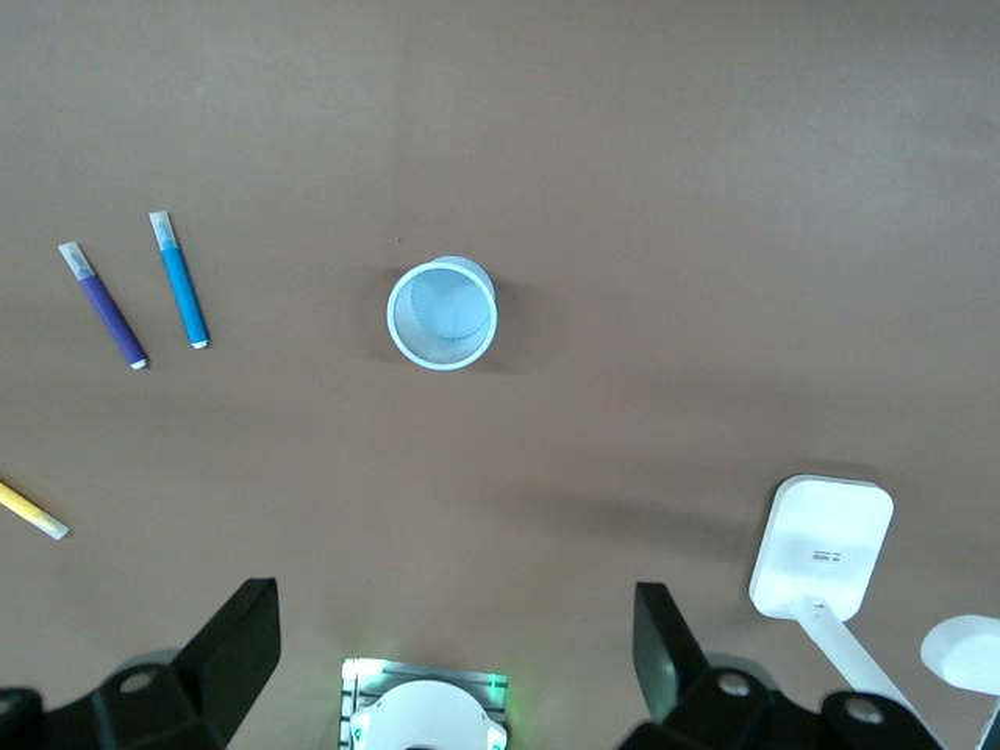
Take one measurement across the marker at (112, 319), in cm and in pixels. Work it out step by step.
True size ≈ 13.1 cm
Endpoints: (67, 245), (141, 366)
Size in pixels = √((141 − 67)² + (366 − 245)²) = 142 px
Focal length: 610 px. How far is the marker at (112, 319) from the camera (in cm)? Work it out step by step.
Depth = focal length × true size / size in pixels = 610 × 13.1 / 142 = 56.3 cm
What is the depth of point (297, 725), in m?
0.742
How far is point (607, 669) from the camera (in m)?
0.708
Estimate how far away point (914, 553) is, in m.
0.657
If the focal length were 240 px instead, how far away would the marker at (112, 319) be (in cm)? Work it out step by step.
Depth = focal length × true size / size in pixels = 240 × 13.1 / 142 = 22.1 cm
